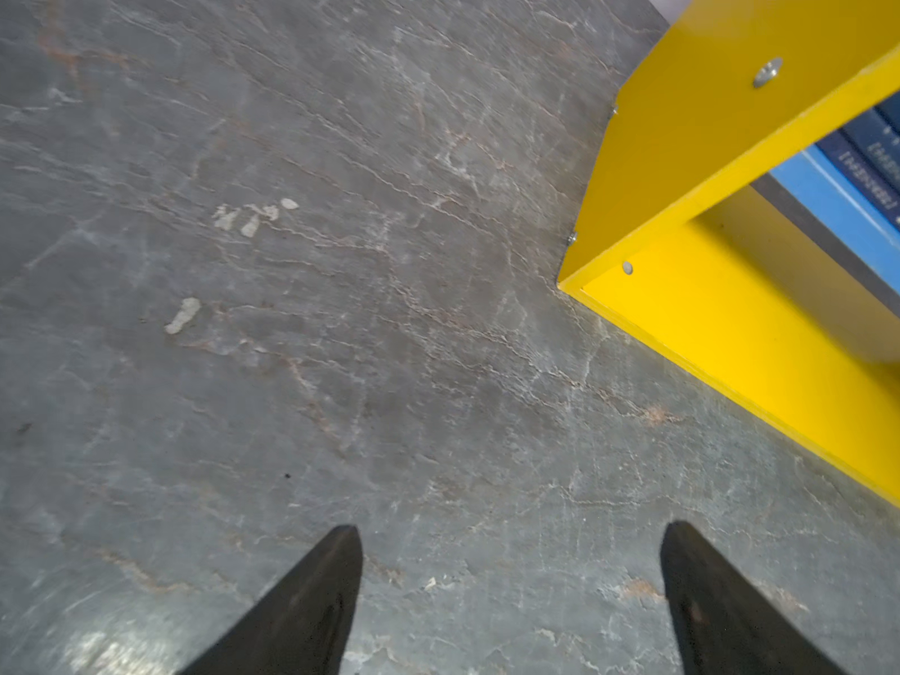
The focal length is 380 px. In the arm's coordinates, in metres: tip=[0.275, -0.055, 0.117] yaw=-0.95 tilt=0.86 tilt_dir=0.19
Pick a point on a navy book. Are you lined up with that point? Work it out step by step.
Navy book: pixel (840, 151)
Where the gripper would land if lowered vertically: (404, 504)
Gap right in the image ≈ 0.110 m
Gap up in the image ≈ 0.117 m
Image right, in the arm's axes = (cos(yaw), sin(yaw)) = (cos(-0.95), sin(-0.95)) = (0.582, -0.813)
Image up, in the arm's axes = (-sin(yaw), cos(yaw)) = (0.813, 0.582)
Move = gap right × image right + gap up × image up = 0.110 × (0.582, -0.813) + 0.117 × (0.813, 0.582) = (0.159, -0.021) m
Target = tip + move = (0.275, -0.055) + (0.159, -0.021) = (0.434, -0.076) m
Length of the move = √(0.159² + (-0.021)²) = 0.160 m
Lined up (within 0.02 m)? 0.160 ≥ 0.02, so no
